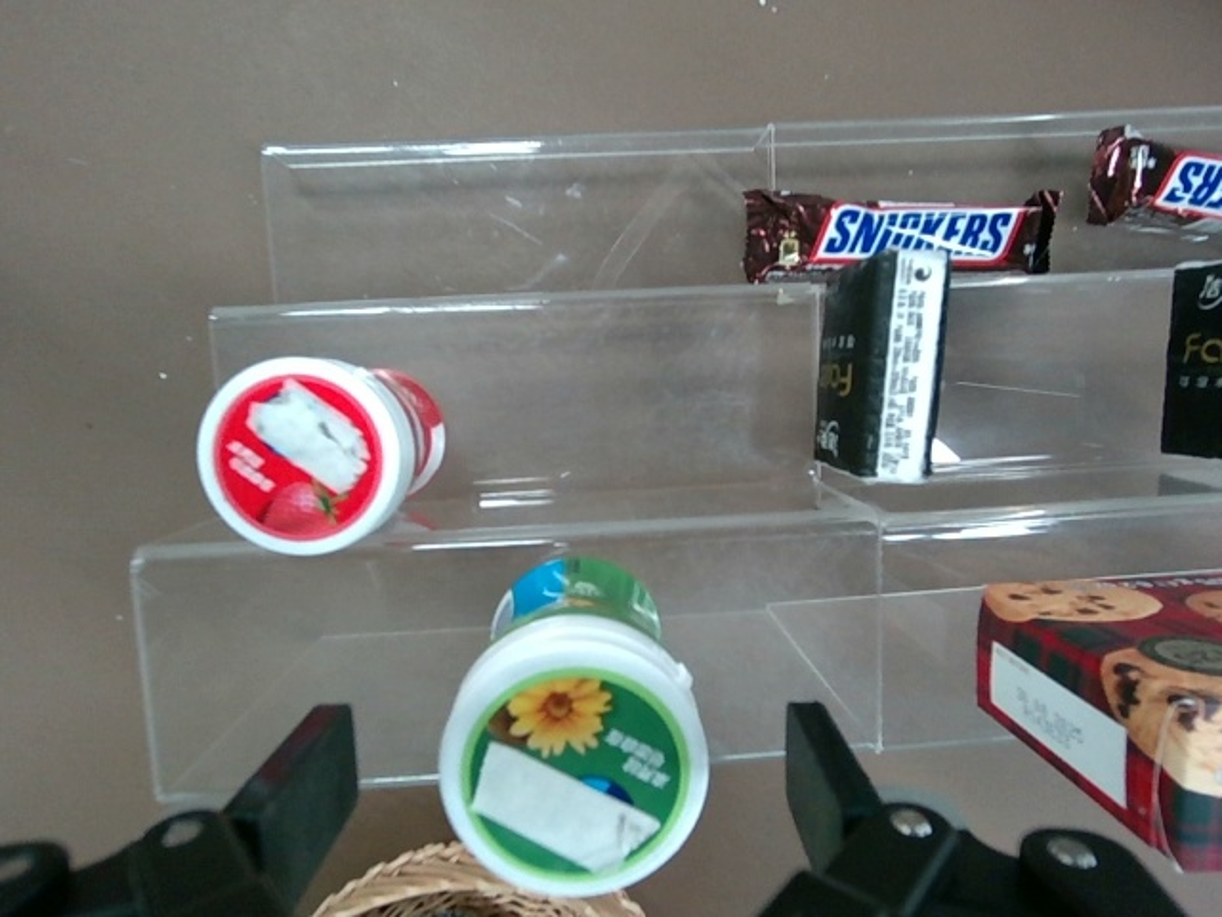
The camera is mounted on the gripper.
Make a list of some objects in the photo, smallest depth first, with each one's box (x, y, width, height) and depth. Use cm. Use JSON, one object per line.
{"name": "green white plastic jar", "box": [439, 558, 269, 338], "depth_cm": 14.5}
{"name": "red cookie box", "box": [978, 571, 244, 300], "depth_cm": 17.1}
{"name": "red white plastic jar", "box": [197, 357, 248, 199], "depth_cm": 19.7}
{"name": "black small box", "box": [815, 250, 136, 231], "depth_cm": 23.3}
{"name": "clear acrylic display stand", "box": [132, 109, 1090, 691], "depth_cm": 29.1}
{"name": "brown candy bar", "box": [1086, 126, 136, 105], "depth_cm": 33.0}
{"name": "brown candy bar", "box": [743, 189, 319, 94], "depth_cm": 33.1}

